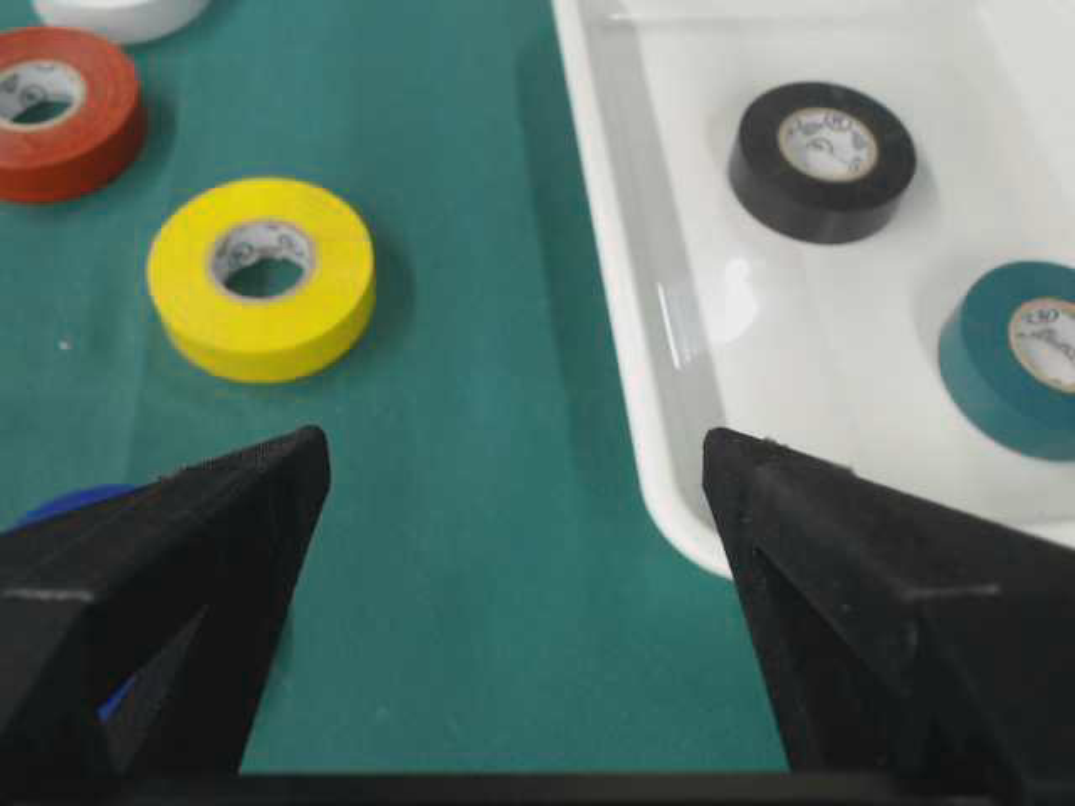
The yellow roll at (261, 319) — how wide is it in reality?
73mm
Find the depth of the yellow roll at (261, 319).
351mm
